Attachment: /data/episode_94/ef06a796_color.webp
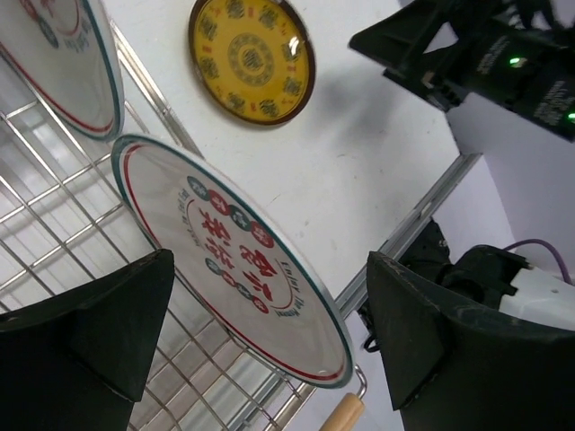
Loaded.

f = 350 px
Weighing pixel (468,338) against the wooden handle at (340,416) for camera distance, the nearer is pixel (468,338).
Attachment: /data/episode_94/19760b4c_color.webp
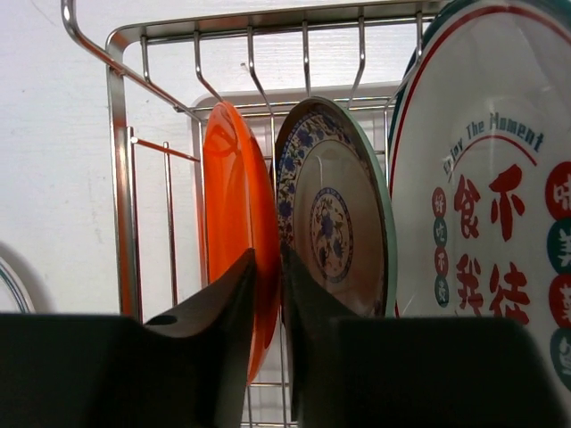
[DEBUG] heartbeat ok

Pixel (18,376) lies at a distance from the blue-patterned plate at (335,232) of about 16.9 cm.
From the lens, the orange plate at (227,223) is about 18.5 cm away.
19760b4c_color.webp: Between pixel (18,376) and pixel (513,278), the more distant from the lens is pixel (513,278).
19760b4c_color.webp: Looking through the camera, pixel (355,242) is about 17.1 cm away.
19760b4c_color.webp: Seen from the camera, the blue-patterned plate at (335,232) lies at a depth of 19.2 cm.
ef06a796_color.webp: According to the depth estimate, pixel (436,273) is 46.3 cm from the camera.
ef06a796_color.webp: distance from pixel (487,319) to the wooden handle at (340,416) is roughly 18.0 cm
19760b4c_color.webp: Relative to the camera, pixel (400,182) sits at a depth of 22.8 cm.
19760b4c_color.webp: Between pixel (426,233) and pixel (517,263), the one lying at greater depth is pixel (426,233).
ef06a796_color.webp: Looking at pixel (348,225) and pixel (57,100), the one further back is pixel (348,225).
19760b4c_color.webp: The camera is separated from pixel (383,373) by 3.1 cm.
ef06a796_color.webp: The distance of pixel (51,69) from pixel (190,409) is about 31.6 cm.
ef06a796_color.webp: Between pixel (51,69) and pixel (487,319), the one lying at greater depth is pixel (51,69).
